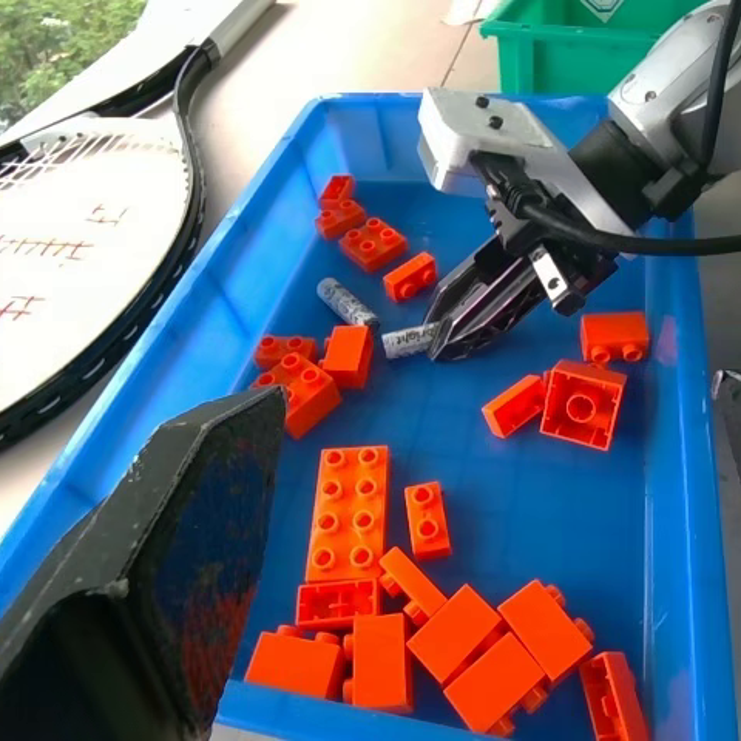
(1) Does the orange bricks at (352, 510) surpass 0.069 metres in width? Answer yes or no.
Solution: no
